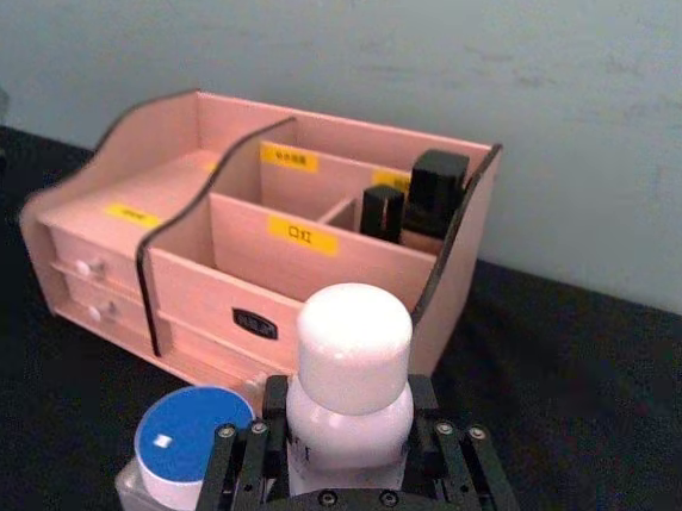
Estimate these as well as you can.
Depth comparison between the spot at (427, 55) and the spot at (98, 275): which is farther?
spot at (427, 55)
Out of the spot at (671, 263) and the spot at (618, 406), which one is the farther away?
spot at (671, 263)
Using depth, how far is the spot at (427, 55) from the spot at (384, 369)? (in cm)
35.3
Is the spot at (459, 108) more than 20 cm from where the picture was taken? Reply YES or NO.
YES
